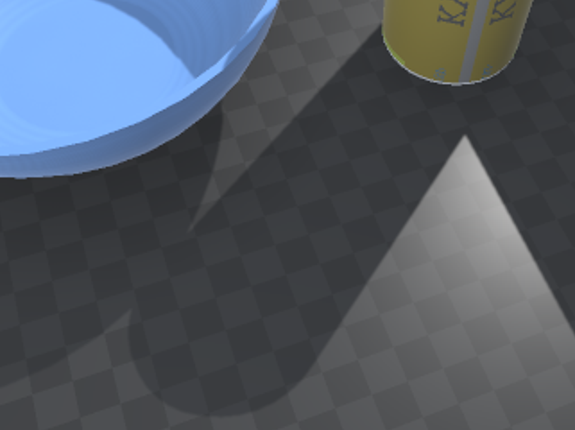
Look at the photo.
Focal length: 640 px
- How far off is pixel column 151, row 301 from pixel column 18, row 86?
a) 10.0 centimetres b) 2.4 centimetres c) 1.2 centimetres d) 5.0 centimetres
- a) 10.0 centimetres
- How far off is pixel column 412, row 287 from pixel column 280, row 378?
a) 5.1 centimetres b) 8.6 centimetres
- a) 5.1 centimetres
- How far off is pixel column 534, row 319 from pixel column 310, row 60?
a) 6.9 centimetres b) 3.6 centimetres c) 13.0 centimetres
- c) 13.0 centimetres
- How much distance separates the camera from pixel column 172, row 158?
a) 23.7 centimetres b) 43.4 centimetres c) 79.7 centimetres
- a) 23.7 centimetres
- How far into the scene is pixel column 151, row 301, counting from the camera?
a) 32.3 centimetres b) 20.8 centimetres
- b) 20.8 centimetres
